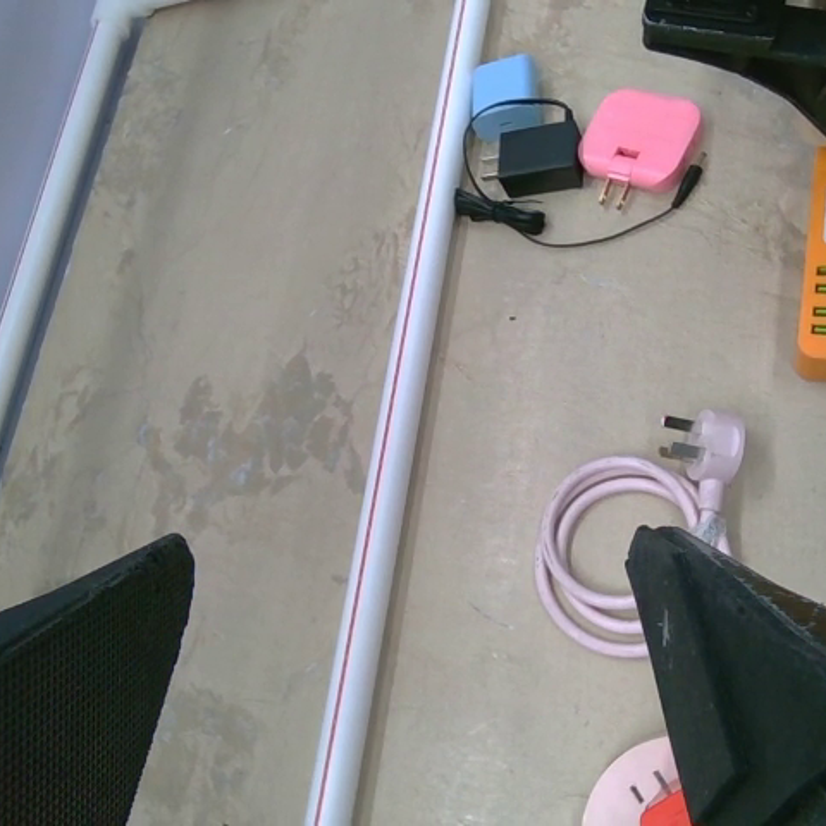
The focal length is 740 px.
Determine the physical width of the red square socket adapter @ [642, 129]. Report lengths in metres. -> 0.066 metres
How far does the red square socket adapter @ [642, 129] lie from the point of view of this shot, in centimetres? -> 44.1 centimetres
